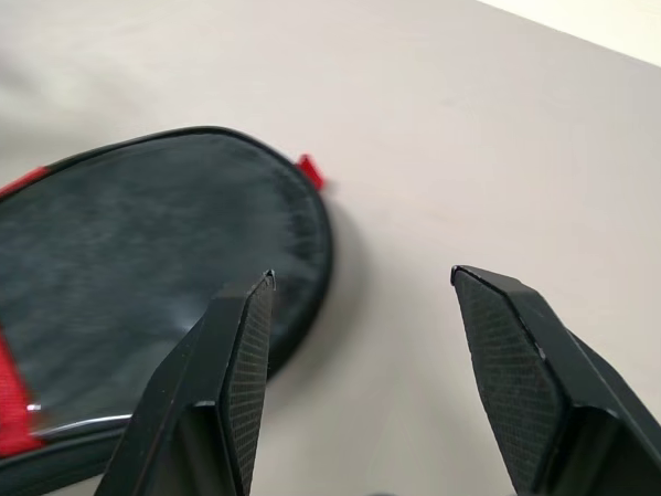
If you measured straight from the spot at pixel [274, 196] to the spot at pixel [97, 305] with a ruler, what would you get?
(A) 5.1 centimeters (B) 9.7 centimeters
(B)
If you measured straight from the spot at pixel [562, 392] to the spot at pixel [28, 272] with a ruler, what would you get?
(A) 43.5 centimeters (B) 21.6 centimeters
(B)
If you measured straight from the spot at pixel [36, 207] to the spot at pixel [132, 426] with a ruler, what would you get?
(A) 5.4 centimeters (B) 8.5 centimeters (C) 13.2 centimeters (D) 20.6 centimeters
(D)
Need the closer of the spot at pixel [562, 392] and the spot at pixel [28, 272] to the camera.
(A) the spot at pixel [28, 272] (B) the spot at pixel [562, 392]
(B)
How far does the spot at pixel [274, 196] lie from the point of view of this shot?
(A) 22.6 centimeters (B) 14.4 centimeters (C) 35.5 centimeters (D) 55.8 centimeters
(A)
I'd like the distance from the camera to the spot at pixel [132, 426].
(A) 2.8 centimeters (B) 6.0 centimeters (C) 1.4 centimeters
(B)
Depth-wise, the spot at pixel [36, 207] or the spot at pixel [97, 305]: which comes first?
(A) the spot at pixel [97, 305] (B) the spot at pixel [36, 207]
(A)
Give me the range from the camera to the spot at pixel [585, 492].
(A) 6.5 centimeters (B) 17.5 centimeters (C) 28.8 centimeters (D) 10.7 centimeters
(A)
